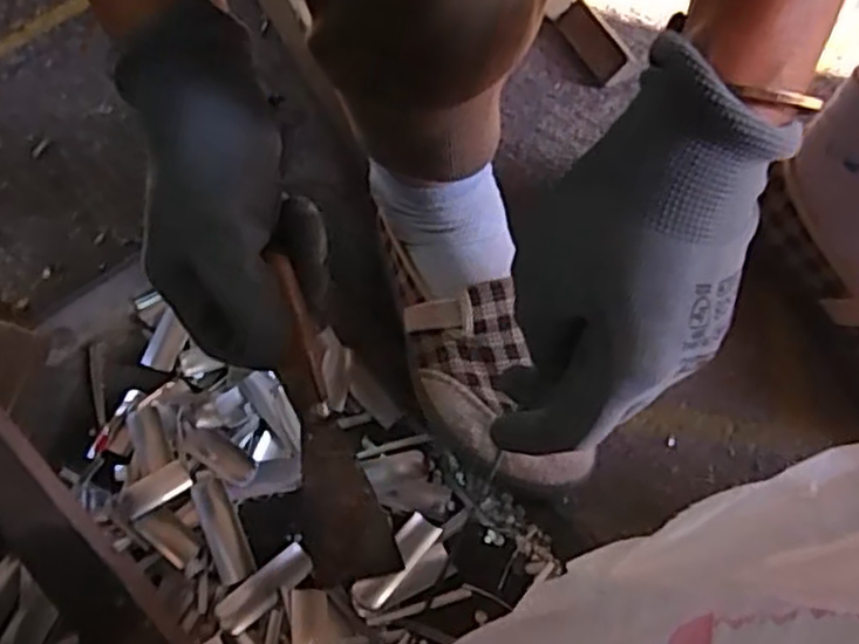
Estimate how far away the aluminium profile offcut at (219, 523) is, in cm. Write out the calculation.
Opposite edges: (201, 471), (241, 582)
Physical span ≈ 7.2 cm
Apparent span = √((241 − 201)² + (582 − 471)²) = 118 px
Focal length ≈ 790 px
Distance = focal length × physical span ÷ apparent span = 790 × 7.2 ÷ 118 = 48.2 cm
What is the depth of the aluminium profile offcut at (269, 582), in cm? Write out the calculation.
Opposite edges: (217, 629), (305, 552)
Physical span ≈ 7.0 cm
Apparent span = √((305 − 217)² + (629 − 552)²) = 117 px
Distance = focal length × physical span ÷ apparent span = 790 × 7.0 ÷ 117 = 47.3 cm
